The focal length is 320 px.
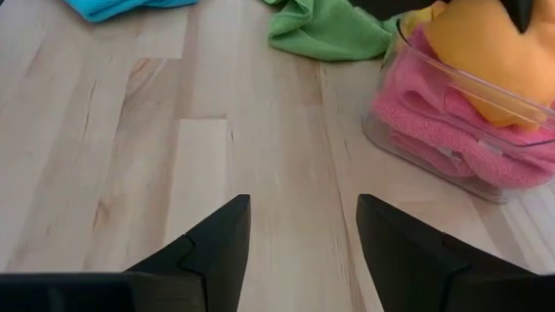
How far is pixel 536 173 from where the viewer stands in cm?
24.9

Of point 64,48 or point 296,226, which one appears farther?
point 64,48

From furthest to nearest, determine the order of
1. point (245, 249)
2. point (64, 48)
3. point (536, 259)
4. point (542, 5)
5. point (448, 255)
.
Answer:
point (64, 48), point (536, 259), point (542, 5), point (245, 249), point (448, 255)

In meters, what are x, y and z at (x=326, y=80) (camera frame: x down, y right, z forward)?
(-0.080, 0.052, 0.333)

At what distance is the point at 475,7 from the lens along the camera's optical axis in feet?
0.648

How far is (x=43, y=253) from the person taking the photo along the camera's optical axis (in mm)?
213

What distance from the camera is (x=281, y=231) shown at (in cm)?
24.1

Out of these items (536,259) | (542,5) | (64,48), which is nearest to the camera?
(542,5)

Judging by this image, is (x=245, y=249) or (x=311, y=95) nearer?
(x=245, y=249)

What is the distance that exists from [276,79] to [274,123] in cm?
5.8

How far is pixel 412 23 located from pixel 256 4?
212 mm

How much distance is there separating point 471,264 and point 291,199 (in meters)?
0.197

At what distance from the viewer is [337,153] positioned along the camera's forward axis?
28.5 cm

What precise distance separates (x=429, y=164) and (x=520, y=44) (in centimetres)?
11.3

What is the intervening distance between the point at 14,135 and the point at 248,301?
23.2cm

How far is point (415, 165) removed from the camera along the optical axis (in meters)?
0.288

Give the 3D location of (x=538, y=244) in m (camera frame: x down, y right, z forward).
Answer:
(0.074, 0.219, 0.262)

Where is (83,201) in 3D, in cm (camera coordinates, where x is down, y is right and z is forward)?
(3.4, -14.4, 23.5)

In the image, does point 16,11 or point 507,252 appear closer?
point 507,252

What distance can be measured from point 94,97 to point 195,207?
0.147m

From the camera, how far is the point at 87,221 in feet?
0.746

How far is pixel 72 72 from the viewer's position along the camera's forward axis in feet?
0.984

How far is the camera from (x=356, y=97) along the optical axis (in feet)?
1.066
